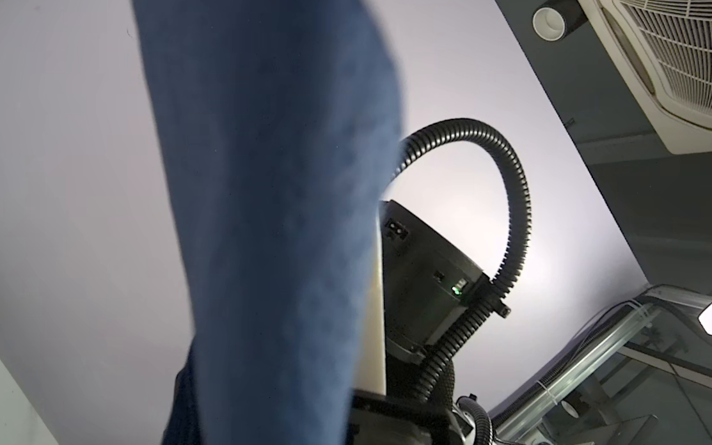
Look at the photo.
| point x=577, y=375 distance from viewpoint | 87.6 cm |
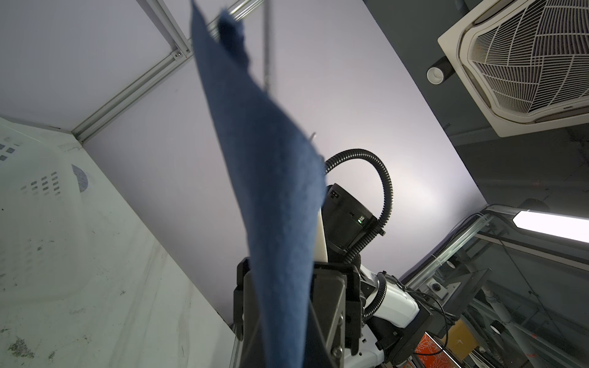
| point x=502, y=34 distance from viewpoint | 137.0 cm |
